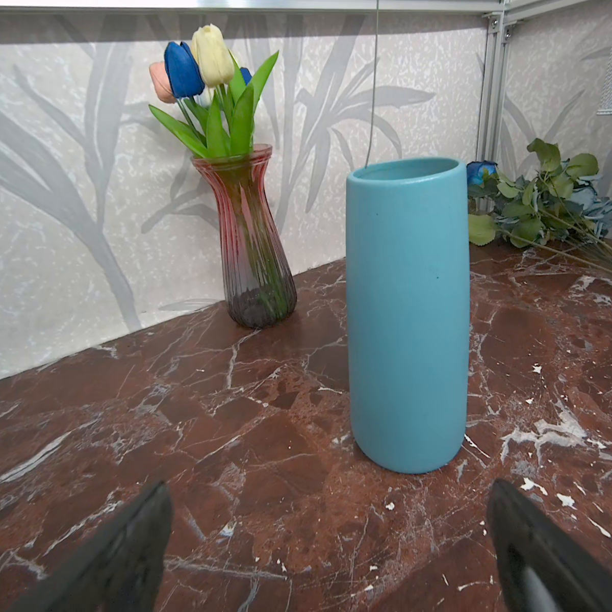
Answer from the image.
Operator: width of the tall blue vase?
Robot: The tall blue vase: about 0.082 m.
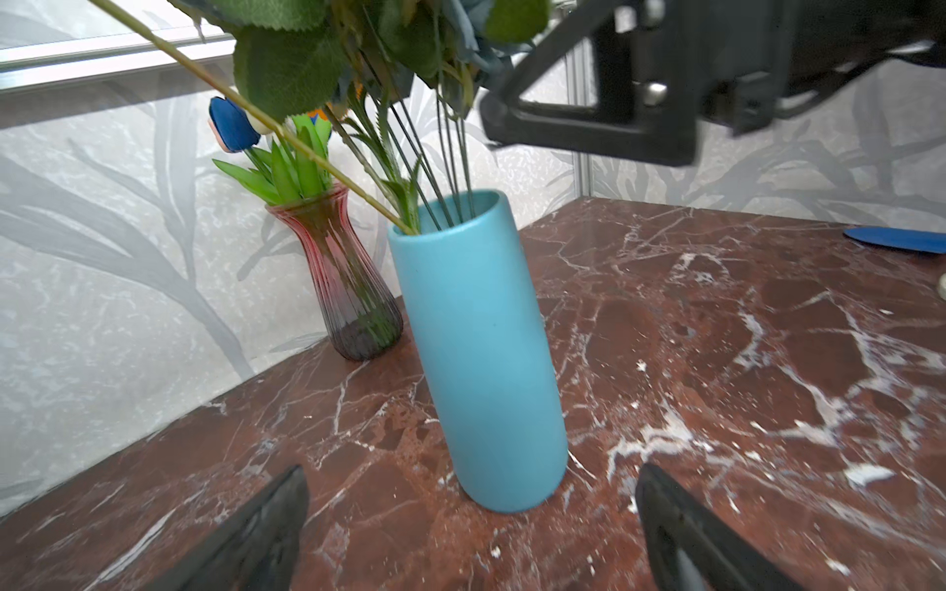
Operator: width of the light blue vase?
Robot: The light blue vase: about 0.081 m.
